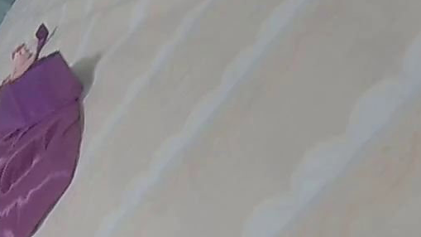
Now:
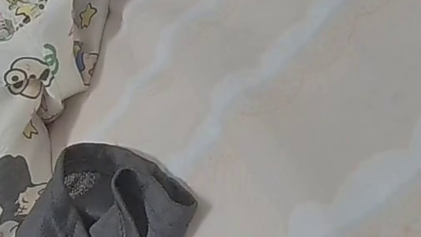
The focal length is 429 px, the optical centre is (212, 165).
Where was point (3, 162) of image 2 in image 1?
out of view
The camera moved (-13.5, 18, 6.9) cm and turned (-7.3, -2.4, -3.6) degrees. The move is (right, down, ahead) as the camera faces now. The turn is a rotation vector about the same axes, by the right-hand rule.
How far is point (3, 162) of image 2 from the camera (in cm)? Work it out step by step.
In image 1: out of view, so can't triangulate
Depth by eye ≈ 27.6 cm
